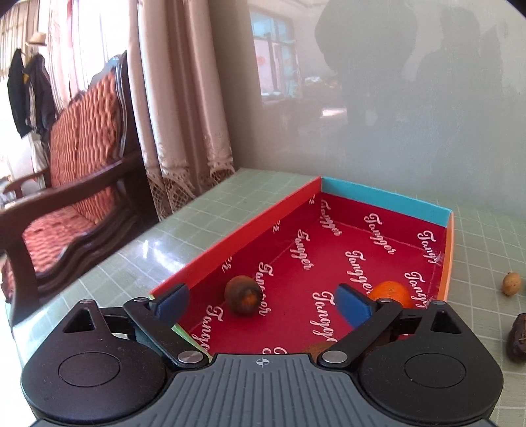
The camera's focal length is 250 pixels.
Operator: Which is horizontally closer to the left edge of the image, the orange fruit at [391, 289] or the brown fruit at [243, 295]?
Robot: the brown fruit
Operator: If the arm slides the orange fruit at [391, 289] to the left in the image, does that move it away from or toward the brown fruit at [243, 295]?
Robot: toward
